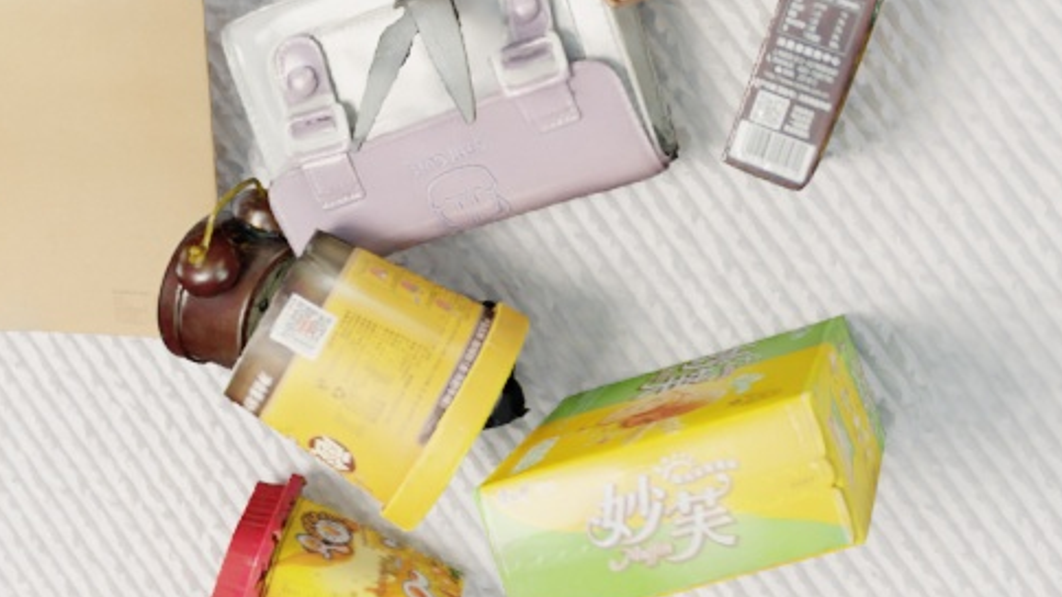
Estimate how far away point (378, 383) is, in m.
0.919
